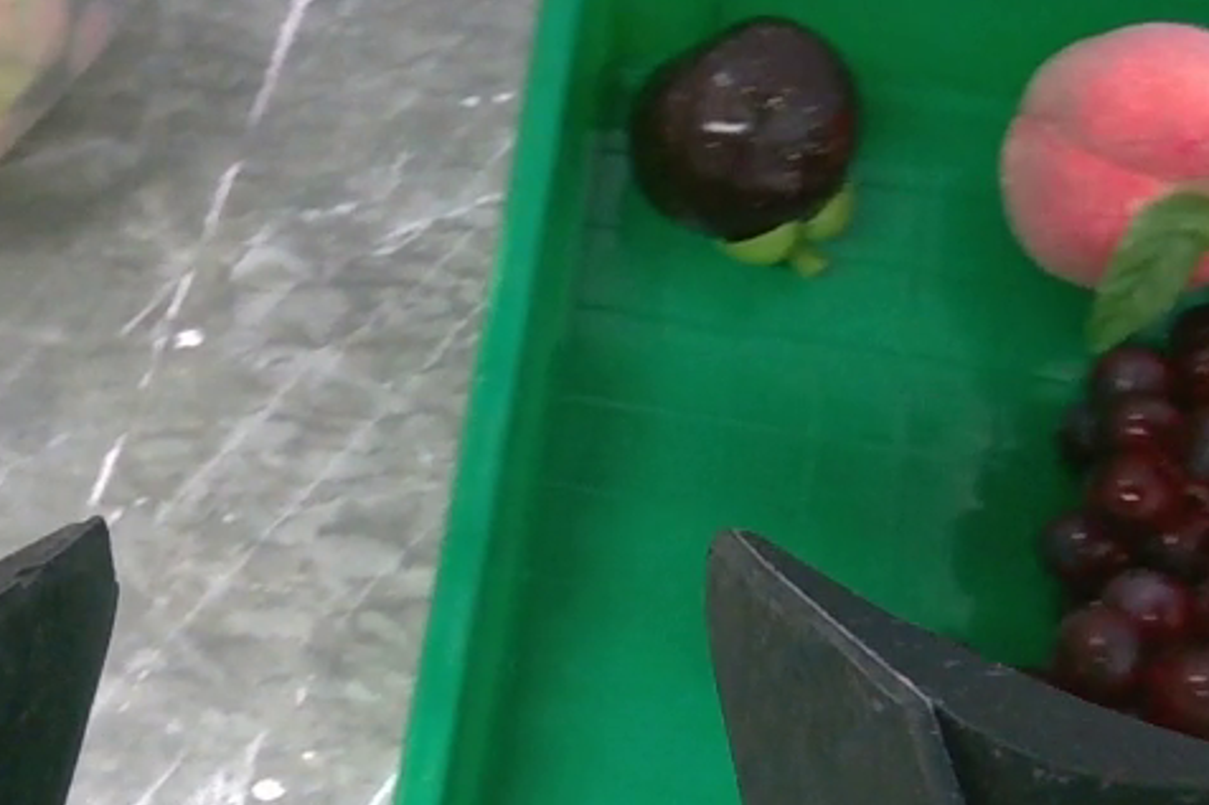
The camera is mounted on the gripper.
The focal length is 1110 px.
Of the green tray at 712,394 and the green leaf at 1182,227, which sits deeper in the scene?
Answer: The green tray
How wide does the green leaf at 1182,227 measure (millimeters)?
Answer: About 22 millimeters
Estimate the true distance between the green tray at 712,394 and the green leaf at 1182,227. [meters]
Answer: About 0.128 meters
